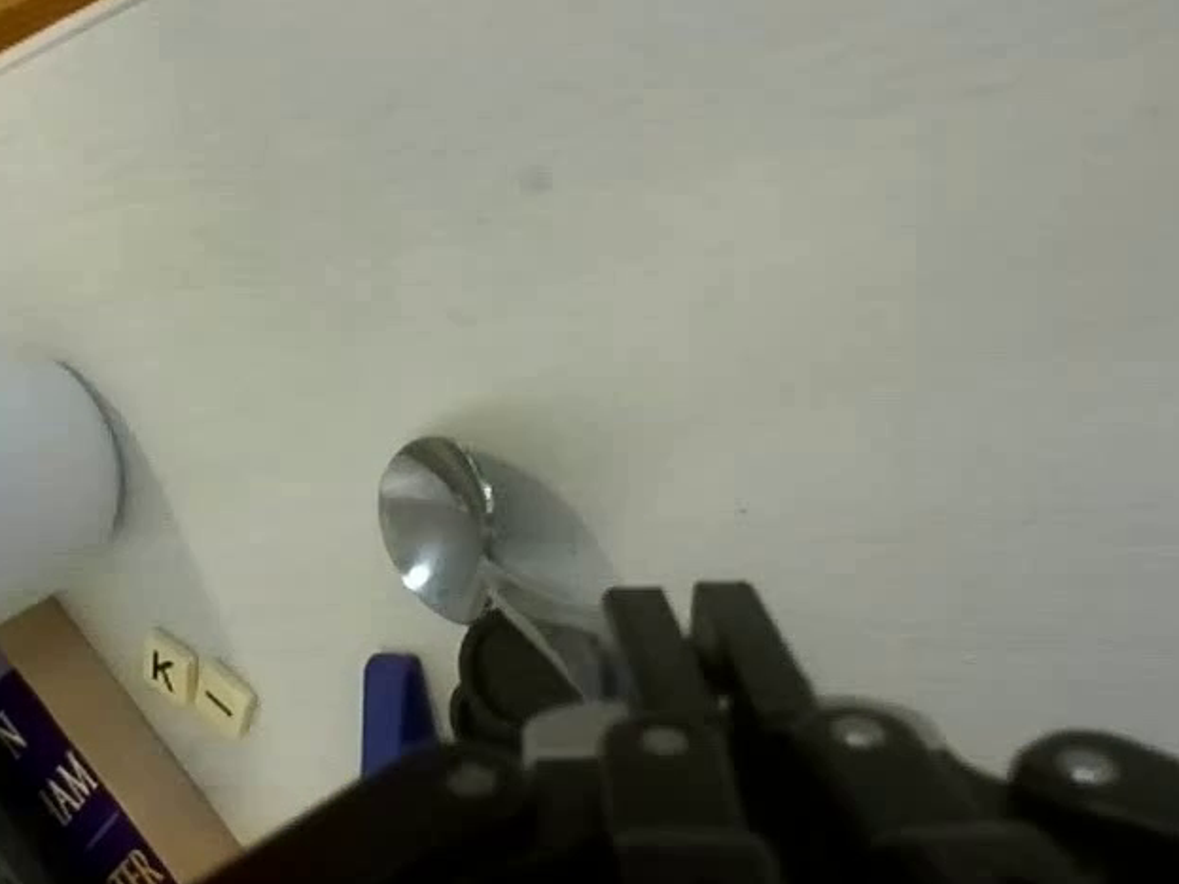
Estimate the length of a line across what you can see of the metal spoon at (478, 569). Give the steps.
Actual span ~ 6.5 cm
Endpoints: (392, 460), (566, 680)
Span in pixels = sqrt((566 - 392)**2 + (680 - 460)**2) = 280 px
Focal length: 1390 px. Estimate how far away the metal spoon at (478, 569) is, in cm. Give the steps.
Depth = focal length * actual span / span in pixels = 1390 * 6.5 / 280 = 32.3 cm
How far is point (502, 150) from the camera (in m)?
0.28
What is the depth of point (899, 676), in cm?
27.1
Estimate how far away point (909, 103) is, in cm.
23.0
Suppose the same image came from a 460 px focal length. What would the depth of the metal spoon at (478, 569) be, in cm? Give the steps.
Depth = focal length * actual span / span in pixels = 460 * 6.5 / 280 = 10.7 cm
